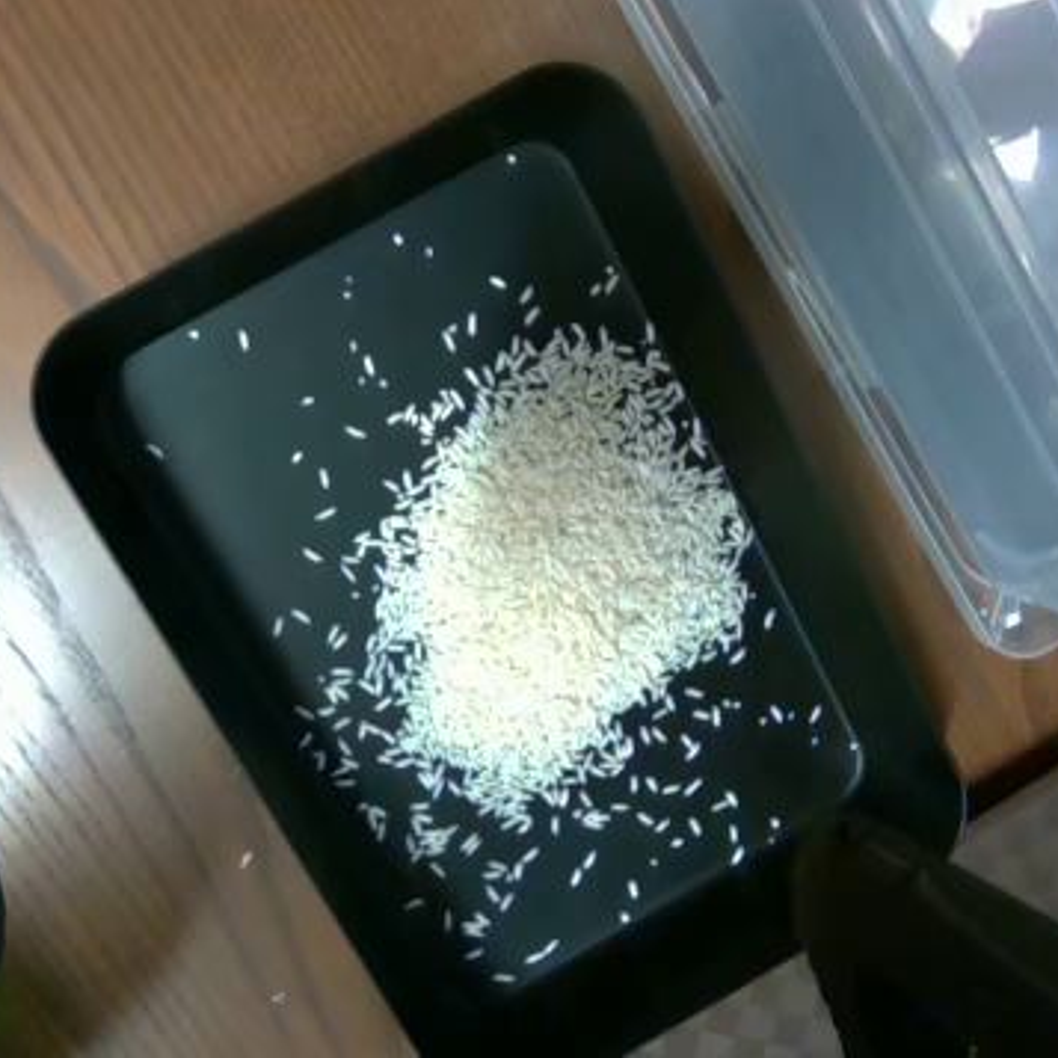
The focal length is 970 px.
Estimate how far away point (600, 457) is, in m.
0.31
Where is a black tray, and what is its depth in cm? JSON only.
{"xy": [526, 188], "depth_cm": 30.0}
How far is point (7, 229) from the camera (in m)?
0.29
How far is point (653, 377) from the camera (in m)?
0.31
